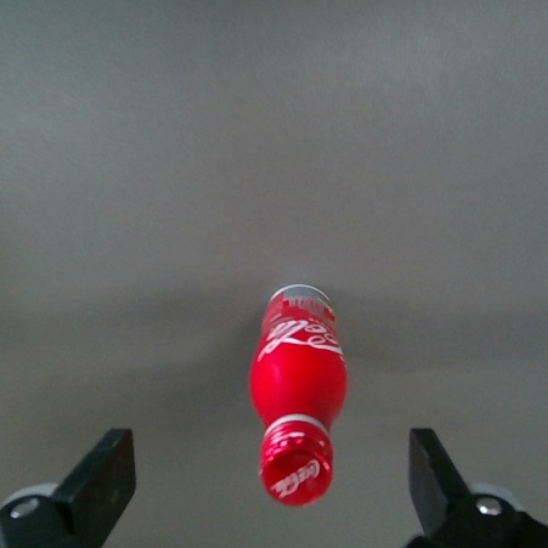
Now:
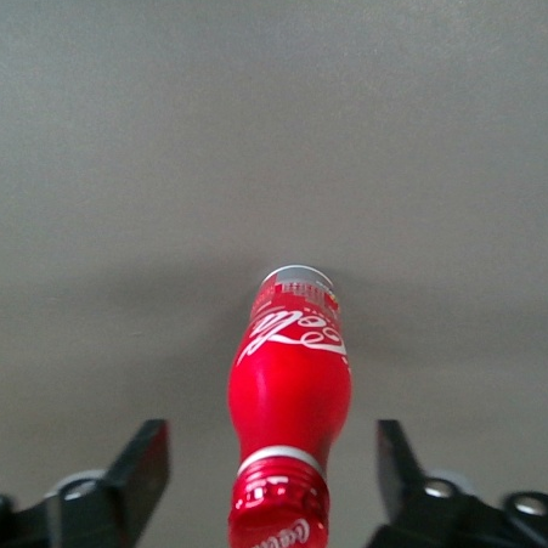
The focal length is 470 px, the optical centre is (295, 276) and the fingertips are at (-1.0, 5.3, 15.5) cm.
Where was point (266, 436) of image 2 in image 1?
[284, 409]
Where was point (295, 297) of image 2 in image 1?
[301, 309]
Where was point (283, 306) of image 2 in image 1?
[292, 317]
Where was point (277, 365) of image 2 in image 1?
[290, 359]
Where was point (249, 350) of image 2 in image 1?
[267, 350]
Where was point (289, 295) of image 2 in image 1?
[296, 309]
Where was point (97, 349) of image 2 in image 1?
[127, 356]
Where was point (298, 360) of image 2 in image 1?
[306, 356]
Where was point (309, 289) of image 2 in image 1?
[311, 304]
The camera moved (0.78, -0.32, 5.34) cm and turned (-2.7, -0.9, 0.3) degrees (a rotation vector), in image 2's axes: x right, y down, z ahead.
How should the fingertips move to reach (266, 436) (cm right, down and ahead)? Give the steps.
In image 1: (284, 409)
Lens distortion: small
Corrected for the turn = (284, 409) rotated by (2.7, 0.9, -0.3) degrees = (292, 385)
Parallax in y = 385 - 436 = -51 px
Pixels from centre = 385 - 276 = 109 px
Depth = (focal length · move down - pixels from centre · move ahead) / parallax = (470 · (-0.32) - 109 · 5.34) / (-51) = (-150.4 - 582.06) / (-51) = -732.46 / (-51) = 14.4 cm
Right of the camera = (x - centre x) · depth / focal length = (266 - 295) · 14.4 / 470 = -0.9 cm
Down from the camera = (y - centre y) · depth / focal length = (436 - 276) · 14.4 / 470 = 4.9 cm
From the fingertips = (right, down, depth) - fingertips = (-0.9, 4.9, 14.4) - (-1.0, 5.3, 15.5) = (0.1, -0.4, -1.1) cm
Between the fingers? yes
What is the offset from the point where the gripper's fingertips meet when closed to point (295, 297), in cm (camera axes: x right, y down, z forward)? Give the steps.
In image 1: (301, 309)
Lens distortion: small
Corrected for the turn = (301, 309) rotated by (2.7, 0.9, -0.3) degrees = (308, 287)
Parallax in x = 308 - 295 = 13 px
Pixels from centre = 308 - 295 = 13 px
Depth = (focal length · move right - pixels from centre · move ahead) / parallax = (470 · 0.78 - 13 · 5.34) / 13 = (366.6 - 69.42) / 13 = 297.18 / 13 = 22.9 cm
Right of the camera = (x - centre x) · depth / focal length = (295 - 295) · 22.9 / 470 = 0.0 cm
Down from the camera = (y - centre y) · depth / focal length = (297 - 276) · 22.9 / 470 = 1.0 cm
From the fingertips = (right, down, depth) - fingertips = (0.0, 1.0, 22.9) - (-1.0, 5.3, 15.5) = (1.0, -4.3, 7.4) cm
Between the fingers? no
